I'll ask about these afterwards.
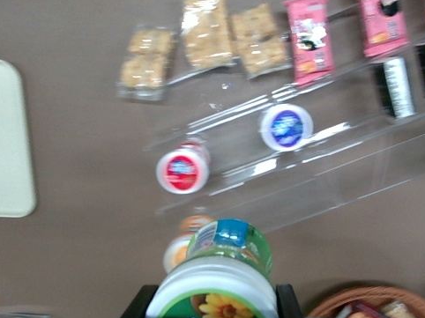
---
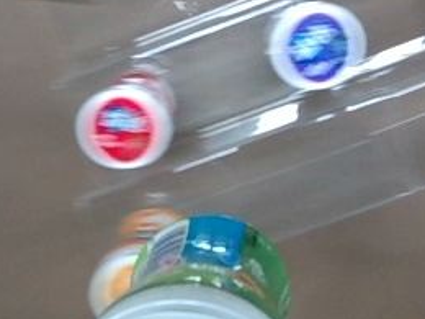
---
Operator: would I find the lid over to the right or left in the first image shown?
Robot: right
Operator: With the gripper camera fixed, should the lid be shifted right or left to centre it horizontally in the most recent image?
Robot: left
